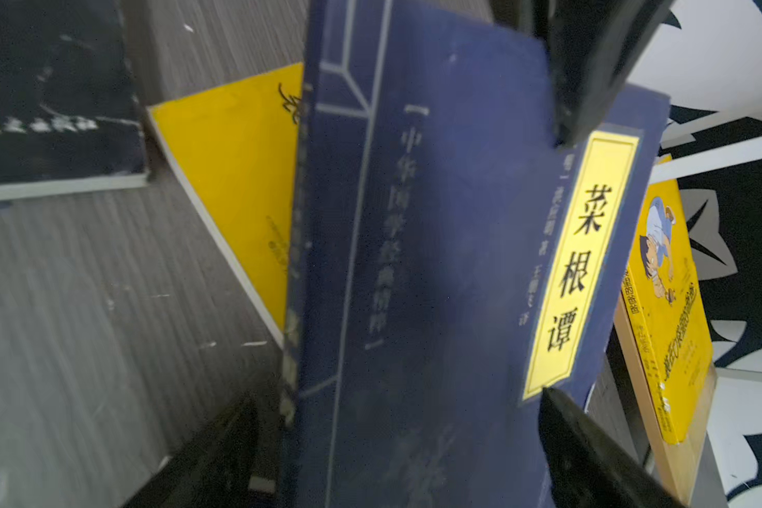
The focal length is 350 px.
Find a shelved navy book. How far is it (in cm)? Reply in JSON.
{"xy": [462, 232], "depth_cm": 7.7}
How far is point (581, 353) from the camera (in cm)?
14.0
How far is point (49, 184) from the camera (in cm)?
10.7
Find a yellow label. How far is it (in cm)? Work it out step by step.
Position in the image: (610, 150)
Edges: (539, 391), (615, 133)
Apparent size = √((615 − 539)² + (391 − 133)²) = 269 px
Physical size ≈ 8.9 cm
Depth = focal length × physical size ÷ apparent size = 350 × 8.9 ÷ 269 = 11.6 cm
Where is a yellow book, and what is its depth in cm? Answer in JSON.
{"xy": [662, 298], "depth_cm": 31.1}
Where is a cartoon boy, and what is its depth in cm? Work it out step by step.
Position in the image: (655, 243)
Edges: (656, 295), (658, 196)
Apparent size = √((658 − 656)² + (295 − 196)²) = 99 px
Physical size ≈ 8.7 cm
Depth = focal length × physical size ÷ apparent size = 350 × 8.7 ÷ 99 = 30.8 cm
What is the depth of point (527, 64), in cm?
7.2
